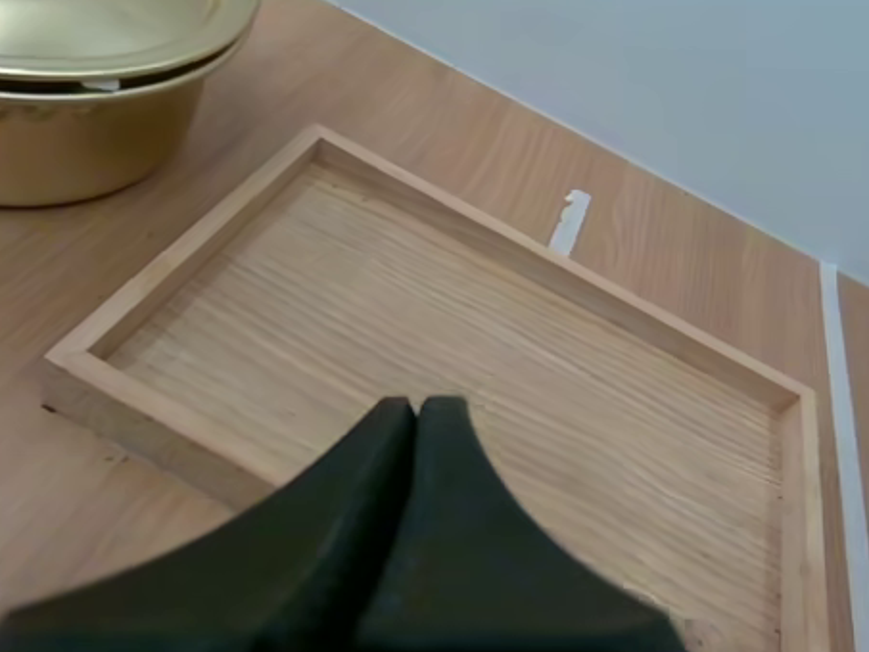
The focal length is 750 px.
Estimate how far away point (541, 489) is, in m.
0.27
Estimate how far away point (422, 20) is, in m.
0.46
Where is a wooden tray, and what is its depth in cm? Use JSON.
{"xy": [340, 286], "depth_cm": 29.7}
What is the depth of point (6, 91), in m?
0.22
